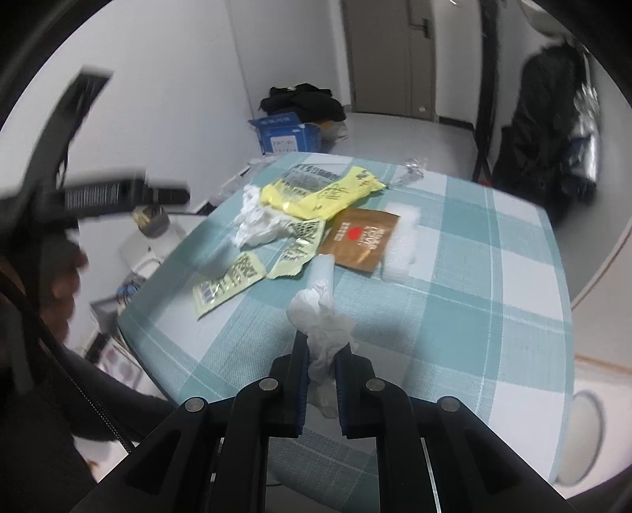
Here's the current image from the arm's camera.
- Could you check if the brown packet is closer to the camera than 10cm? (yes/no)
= no
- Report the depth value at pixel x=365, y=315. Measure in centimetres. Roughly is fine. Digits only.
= 18
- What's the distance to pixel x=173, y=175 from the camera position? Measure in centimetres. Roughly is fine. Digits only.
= 78
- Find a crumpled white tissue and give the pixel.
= x=320, y=312
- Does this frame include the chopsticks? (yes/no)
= no
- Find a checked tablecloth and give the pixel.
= x=474, y=316
